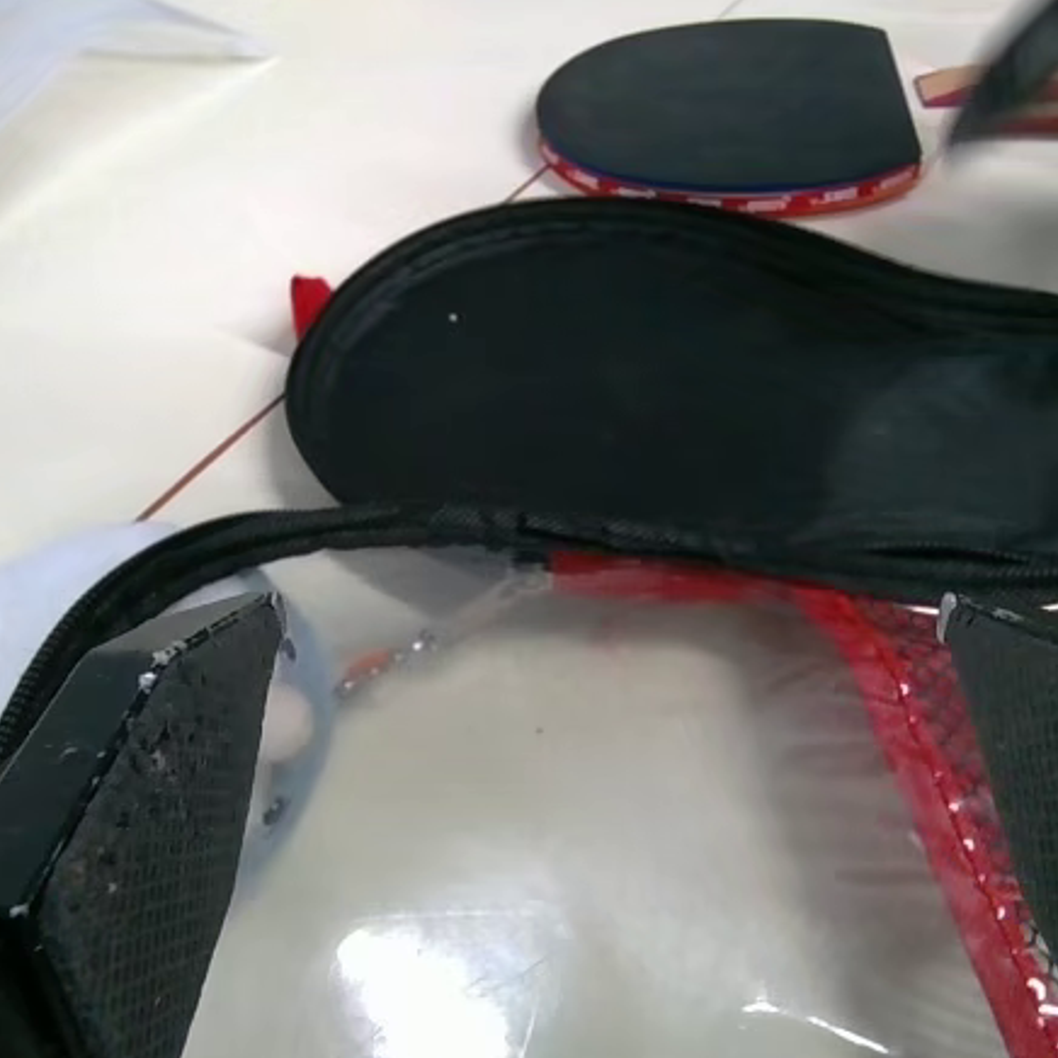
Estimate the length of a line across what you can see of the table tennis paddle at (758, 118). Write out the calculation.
Real span ≈ 14.5 cm
Opposite edges: (535, 118), (913, 118)
Span in the image = 913 - 535 = 378 px
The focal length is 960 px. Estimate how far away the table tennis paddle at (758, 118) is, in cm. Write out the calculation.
Distance = focal length * real span / span in the image = 960 * 14.5 / 378 = 36.8 cm
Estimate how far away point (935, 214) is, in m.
0.34
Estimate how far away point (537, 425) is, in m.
0.27
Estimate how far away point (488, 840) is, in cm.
19.6
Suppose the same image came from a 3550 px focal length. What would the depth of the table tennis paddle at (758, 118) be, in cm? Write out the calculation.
Distance = focal length * real span / span in the image = 3550 * 14.5 / 378 = 136.2 cm
